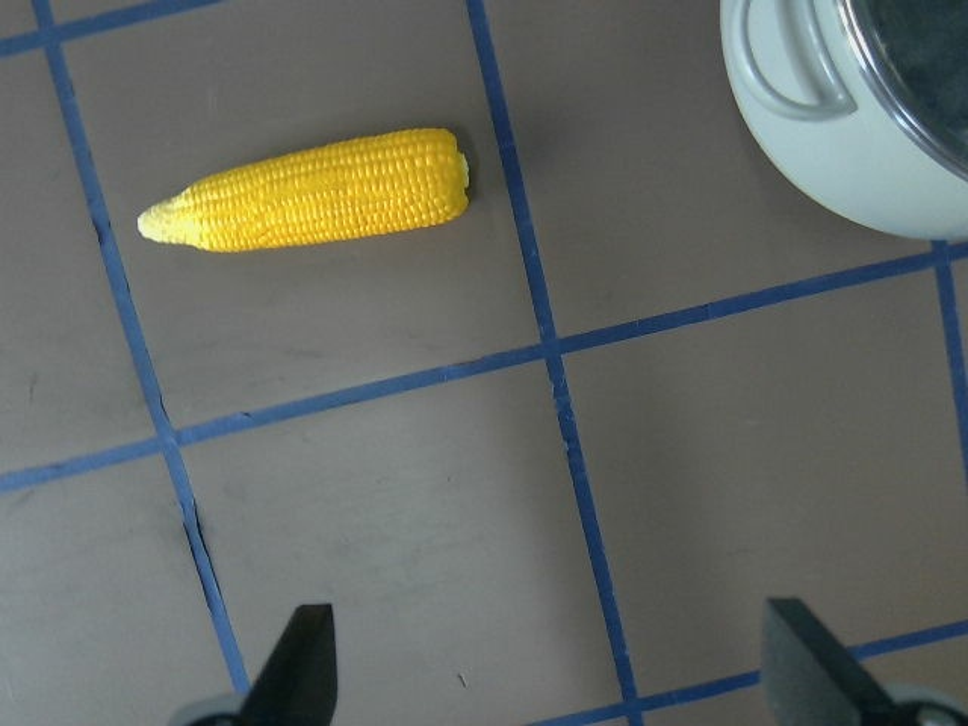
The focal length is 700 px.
**Question:** Where does the corn at <401, 180> sit, left or right, with respect to the gripper?
A: left B: right
**Answer:** A

**Question:** Where does the pot at <852, 86> sit, left or right, with respect to the gripper?
A: left B: right
**Answer:** B

**Question:** Where does the lid at <918, 102> sit, left or right, with respect to the gripper?
A: right B: left
**Answer:** A

